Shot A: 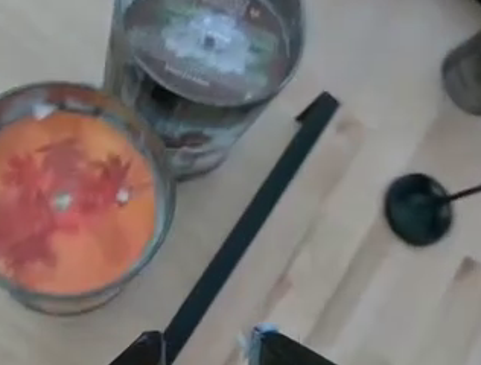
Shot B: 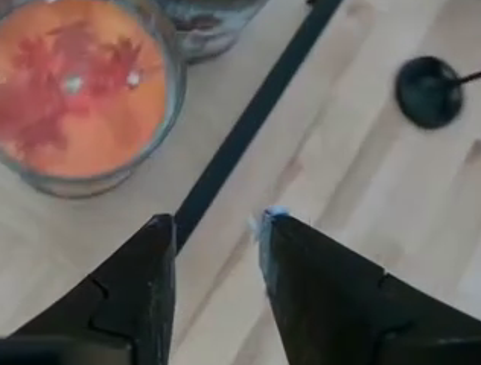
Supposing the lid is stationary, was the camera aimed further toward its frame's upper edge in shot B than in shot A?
No.
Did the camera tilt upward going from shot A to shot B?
No.
